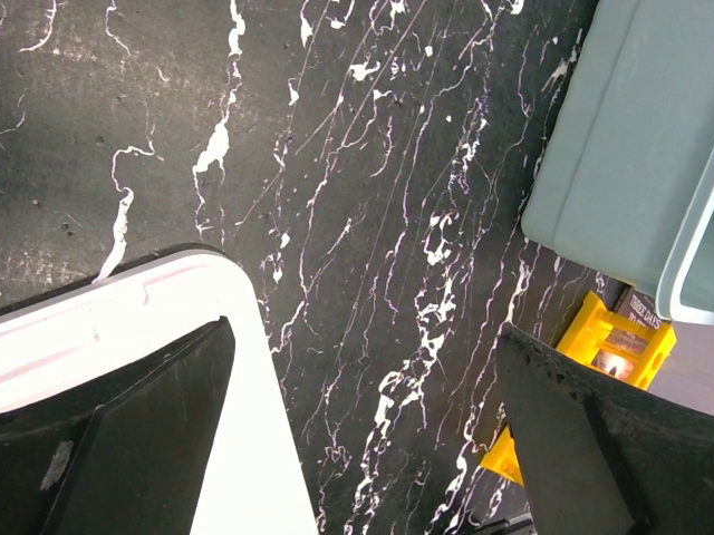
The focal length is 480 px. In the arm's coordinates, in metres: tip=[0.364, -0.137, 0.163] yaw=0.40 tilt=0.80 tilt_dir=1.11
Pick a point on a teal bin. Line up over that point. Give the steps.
Teal bin: pixel (710, 78)
Going straight down, the gripper lands at: (196, 222)
Error right in the image: about 0.300 m
Error up in the image: about 0.071 m
Image right, in the arm's axes = (cos(yaw), sin(yaw)) = (cos(0.40), sin(0.40)) = (0.921, 0.389)
Image up, in the arm's axes = (-sin(yaw), cos(yaw)) = (-0.389, 0.921)
Move = error right * image right + error up * image up = 0.300 * (0.921, 0.389) + 0.071 * (-0.389, 0.921) = (0.249, 0.182) m
Goal = tip + move = (0.364, -0.137) + (0.249, 0.182) = (0.613, 0.045) m
Length of the move = sqrt(0.249^2 + 0.182^2) = 0.308 m
Lined up already (within 0.02 m)? 0.308 >= 0.02, so no
